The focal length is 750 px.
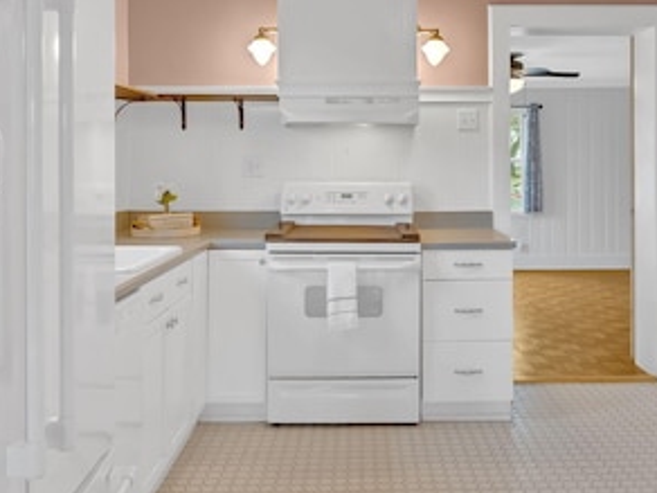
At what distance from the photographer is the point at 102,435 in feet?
5.18

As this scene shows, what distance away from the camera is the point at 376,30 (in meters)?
3.74

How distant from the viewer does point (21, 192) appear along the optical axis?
3.70ft

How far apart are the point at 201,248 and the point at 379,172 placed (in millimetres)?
1222

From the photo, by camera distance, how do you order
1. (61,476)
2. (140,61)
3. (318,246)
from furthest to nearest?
(140,61) > (318,246) > (61,476)

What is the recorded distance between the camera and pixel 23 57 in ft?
3.64

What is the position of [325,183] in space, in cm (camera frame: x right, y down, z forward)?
(-1, -36, 424)

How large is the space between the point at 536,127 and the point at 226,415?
586cm

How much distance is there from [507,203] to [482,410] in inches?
47.7

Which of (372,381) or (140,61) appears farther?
(140,61)

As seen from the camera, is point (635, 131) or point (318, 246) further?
point (635, 131)

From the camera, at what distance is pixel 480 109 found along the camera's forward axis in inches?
167

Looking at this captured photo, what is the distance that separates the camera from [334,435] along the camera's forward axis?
11.8 feet

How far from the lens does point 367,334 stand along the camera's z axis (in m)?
3.64

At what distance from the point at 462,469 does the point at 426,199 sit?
1646 millimetres

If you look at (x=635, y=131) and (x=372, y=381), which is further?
(x=635, y=131)

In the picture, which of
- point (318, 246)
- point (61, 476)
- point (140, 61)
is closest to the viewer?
point (61, 476)

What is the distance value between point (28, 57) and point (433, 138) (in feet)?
11.0

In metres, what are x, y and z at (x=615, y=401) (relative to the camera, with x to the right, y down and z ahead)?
(1.51, 0.80, 3.93)

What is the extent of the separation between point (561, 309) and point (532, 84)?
3.27 metres

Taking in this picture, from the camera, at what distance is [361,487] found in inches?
119

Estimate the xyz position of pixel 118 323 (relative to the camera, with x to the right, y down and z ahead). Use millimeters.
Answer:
(-596, 210, 2238)

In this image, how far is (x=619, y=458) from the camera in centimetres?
321
